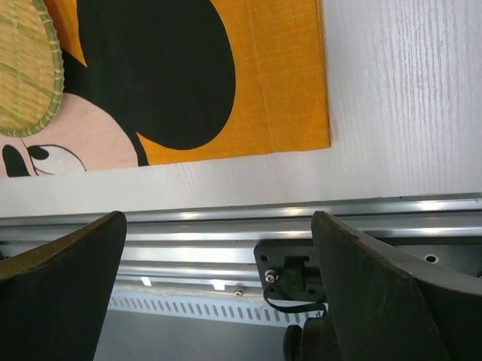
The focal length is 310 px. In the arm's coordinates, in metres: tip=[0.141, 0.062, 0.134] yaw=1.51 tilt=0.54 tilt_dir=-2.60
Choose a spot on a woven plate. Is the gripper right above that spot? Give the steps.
Woven plate: at (16, 77)
Where the gripper would land: (268, 134)
Offset right in the picture ≈ -0.250 m
Offset up in the picture ≈ 0.033 m
Picture right, in the arm's axes = (cos(yaw), sin(yaw)) = (cos(1.51), sin(1.51)) = (0.061, 0.998)
Picture up, in the arm's axes = (-sin(yaw), cos(yaw)) = (-0.998, 0.061)
Move = offset right * picture right + offset up * picture up = -0.250 * (0.061, 0.998) + 0.033 * (-0.998, 0.061) = (-0.048, -0.247) m
Target = tip + move = (0.141, 0.062) + (-0.048, -0.247) = (0.093, -0.185) m
Distance to move = sqrt((-0.048)^2 + (-0.247)^2) = 0.252 m
Lined up (within 0.02 m)? 0.252 >= 0.02, so no
